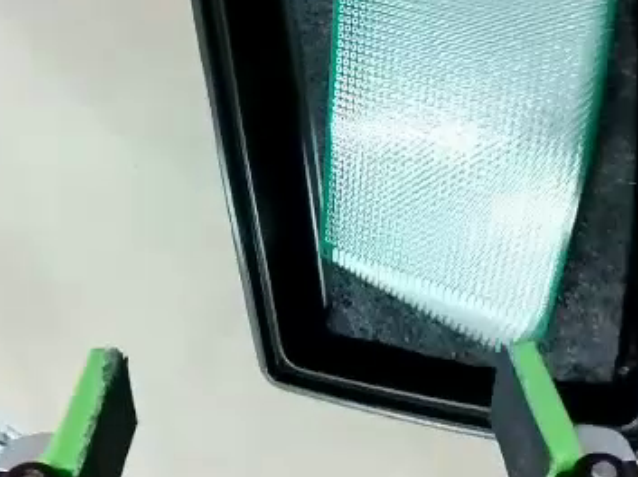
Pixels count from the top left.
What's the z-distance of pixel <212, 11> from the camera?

about 178 millimeters

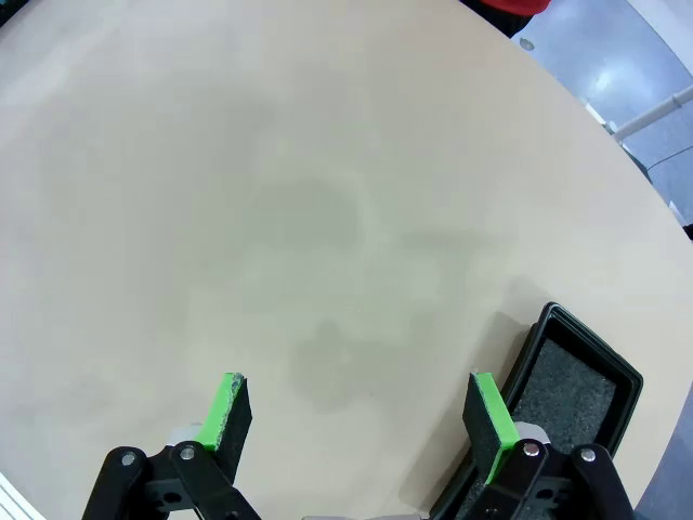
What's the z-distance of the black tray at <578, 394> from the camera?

about 262 millimeters

